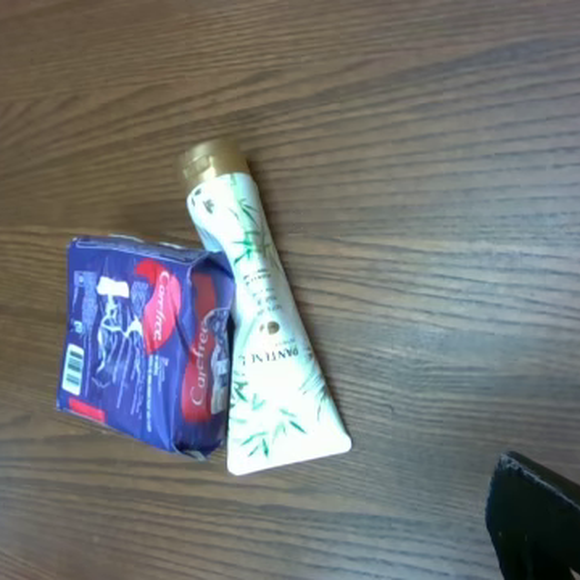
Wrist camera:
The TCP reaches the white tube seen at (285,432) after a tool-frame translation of 3.1 cm to the right, 14.1 cm down and 18.1 cm forward.
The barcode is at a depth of 36.0 cm.
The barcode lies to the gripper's left.
